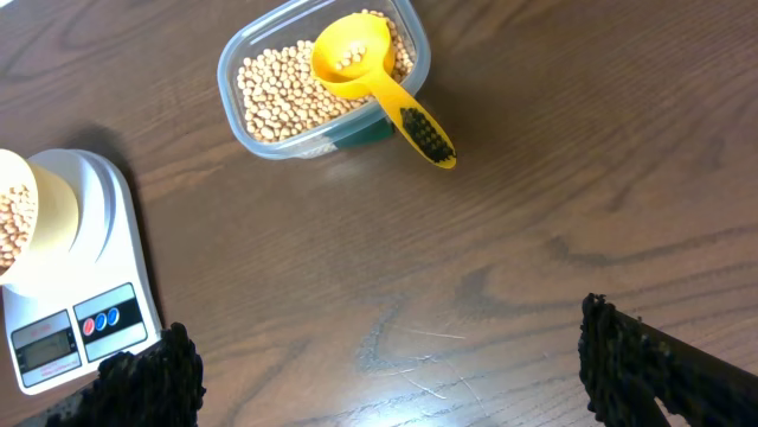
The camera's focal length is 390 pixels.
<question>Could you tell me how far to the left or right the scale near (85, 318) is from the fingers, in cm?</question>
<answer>27 centimetres to the left</answer>
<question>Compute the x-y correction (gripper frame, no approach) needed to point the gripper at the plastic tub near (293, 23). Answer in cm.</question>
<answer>7 centimetres to the left / 8 centimetres up</answer>
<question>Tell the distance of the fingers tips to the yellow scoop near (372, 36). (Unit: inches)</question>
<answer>11 inches</answer>
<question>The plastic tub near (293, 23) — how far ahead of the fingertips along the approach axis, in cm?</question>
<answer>27 centimetres</answer>
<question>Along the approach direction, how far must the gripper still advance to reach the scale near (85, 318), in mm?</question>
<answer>205 millimetres</answer>
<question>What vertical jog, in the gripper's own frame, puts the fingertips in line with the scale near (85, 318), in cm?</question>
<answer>16 centimetres down</answer>
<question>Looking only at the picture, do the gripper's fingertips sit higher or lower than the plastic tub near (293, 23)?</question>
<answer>lower</answer>
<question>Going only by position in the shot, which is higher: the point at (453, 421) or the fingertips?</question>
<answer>the fingertips</answer>
